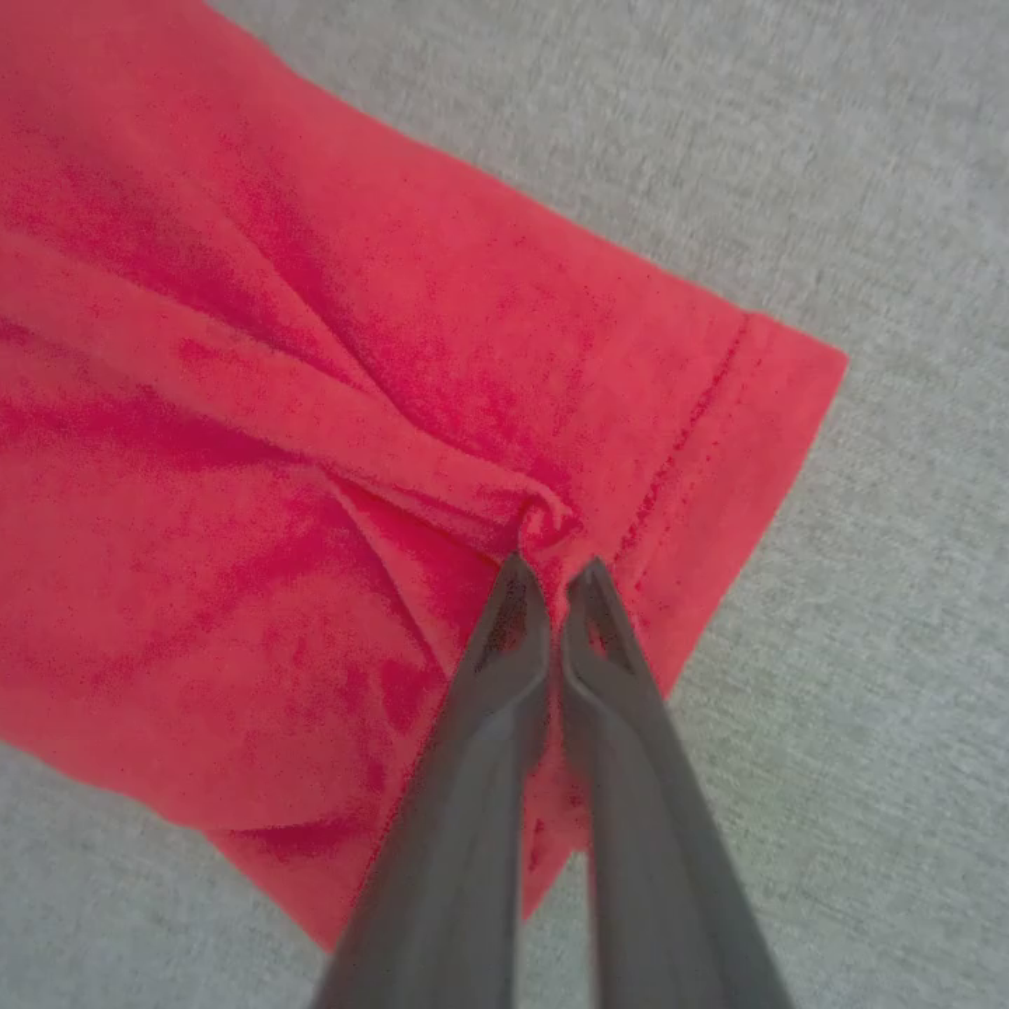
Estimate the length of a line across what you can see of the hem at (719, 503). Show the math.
True span ≈ 2.0 cm
Edge pixels: (662, 471), (764, 529)
Span in pixels = √((764 − 662)² + (529 − 471)²) = 117 px
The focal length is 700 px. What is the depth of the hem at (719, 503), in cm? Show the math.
Depth = focal length × true span ÷ span in pixels = 700 × 2.0 ÷ 117 = 12.0 cm
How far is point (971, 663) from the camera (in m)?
0.122
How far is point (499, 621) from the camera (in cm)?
9.0
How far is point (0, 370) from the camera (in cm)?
12.1
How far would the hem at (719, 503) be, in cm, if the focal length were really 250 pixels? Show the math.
Depth = focal length × true span ÷ span in pixels = 250 × 2.0 ÷ 117 = 4.3 cm
